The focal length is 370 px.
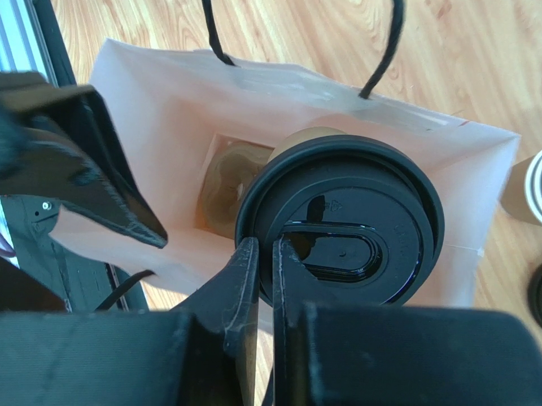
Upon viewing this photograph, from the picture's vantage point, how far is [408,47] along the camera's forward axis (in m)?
0.431

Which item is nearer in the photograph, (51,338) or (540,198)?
(51,338)

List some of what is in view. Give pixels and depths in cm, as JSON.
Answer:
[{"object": "takeout coffee", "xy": [340, 224], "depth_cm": 14.2}]

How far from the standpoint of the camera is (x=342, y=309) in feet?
0.112

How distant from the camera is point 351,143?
5.55 inches

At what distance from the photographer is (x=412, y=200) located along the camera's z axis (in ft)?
0.450

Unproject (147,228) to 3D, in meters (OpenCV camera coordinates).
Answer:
(-0.056, 0.011, 0.162)

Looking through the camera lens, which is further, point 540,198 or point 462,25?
point 462,25

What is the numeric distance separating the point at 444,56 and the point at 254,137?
0.246m

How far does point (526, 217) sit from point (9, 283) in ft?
1.379

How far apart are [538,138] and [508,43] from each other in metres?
0.115

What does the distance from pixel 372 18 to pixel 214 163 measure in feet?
0.851

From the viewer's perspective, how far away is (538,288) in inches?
14.60

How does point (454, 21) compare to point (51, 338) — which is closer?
point (51, 338)

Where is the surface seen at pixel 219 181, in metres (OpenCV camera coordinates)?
(-0.059, -0.024, 0.418)

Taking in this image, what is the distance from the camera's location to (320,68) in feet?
1.457

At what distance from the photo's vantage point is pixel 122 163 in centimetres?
16.9

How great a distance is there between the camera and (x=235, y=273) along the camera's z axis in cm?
10.0
